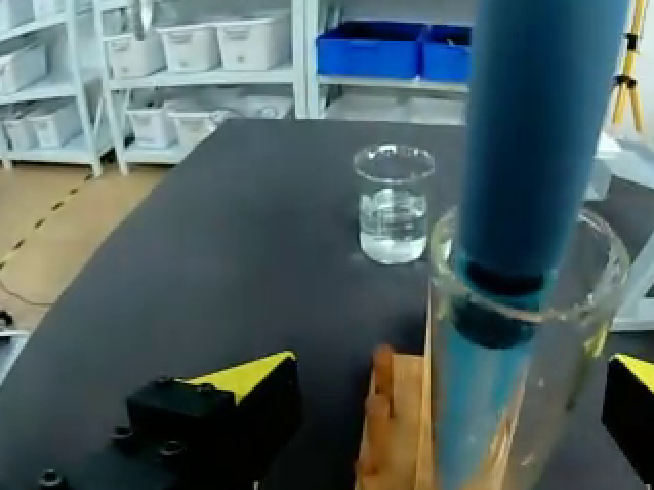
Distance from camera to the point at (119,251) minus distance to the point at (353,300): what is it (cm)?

7.4 cm.

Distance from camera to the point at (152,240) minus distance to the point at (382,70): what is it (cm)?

-119.3 cm.

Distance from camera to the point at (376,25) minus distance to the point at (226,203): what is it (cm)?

151.5 cm.

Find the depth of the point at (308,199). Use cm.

45.6 cm.

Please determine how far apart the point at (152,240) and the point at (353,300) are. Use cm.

22.1 cm.

